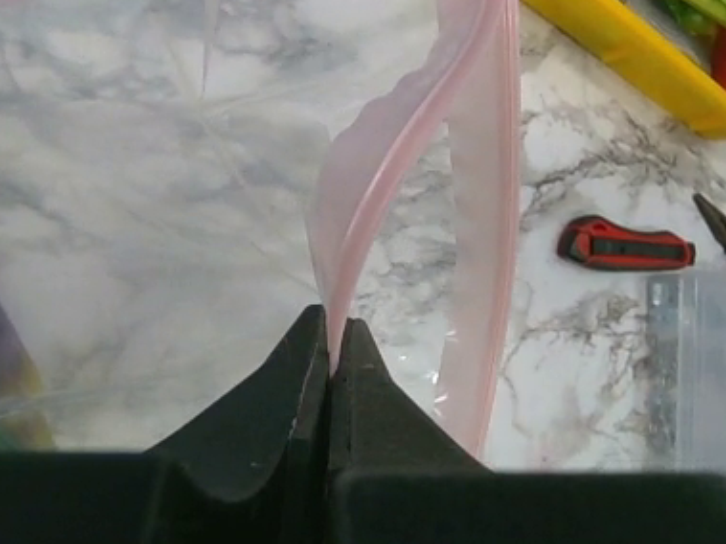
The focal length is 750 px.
Question: Say which is more distant from the camera: point (361,324) or point (581,397).
Answer: point (581,397)

Question: Measure how far point (525,362) and point (581,397) are from each other. In m, please.
Answer: 0.066 meters

Question: How much distance separates the camera from point (288,251)? In m, please.
Answer: 0.423 meters

Question: How far off is point (184,393) from whoever took this picture? In m, please.
Answer: 0.388 meters

Question: For this image, is the camera closer to point (525,362) or not, when compared with point (311,403)?
Answer: nope

Question: How far away does point (608,251) sit from the point where this was shot? In m, please.
Answer: 0.557 meters

